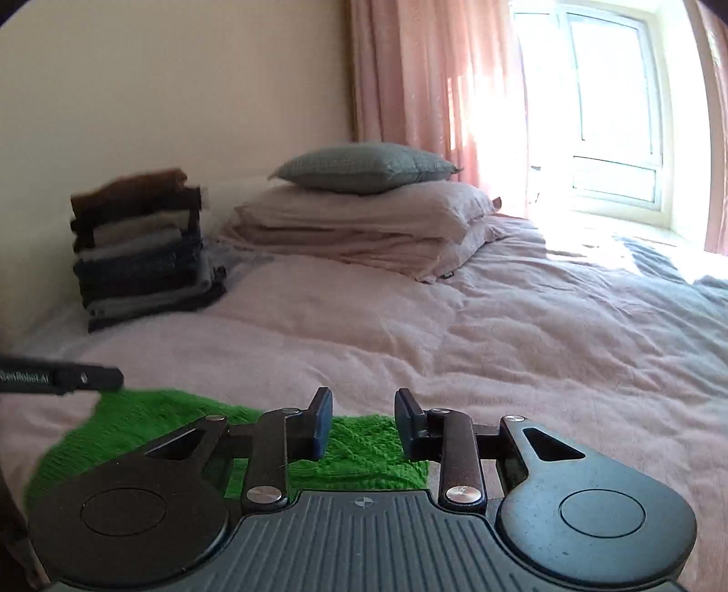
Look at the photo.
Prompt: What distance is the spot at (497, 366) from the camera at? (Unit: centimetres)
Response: 36.3 centimetres.

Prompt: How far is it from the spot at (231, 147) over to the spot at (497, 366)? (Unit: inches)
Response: About 52.6 inches.

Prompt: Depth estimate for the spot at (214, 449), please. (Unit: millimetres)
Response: It's 71 millimetres away.

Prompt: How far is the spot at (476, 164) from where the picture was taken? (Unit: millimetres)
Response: Around 1514 millimetres.

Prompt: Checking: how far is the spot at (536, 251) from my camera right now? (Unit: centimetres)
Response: Approximately 77.4 centimetres.

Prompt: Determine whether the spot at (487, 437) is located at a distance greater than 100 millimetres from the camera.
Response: No

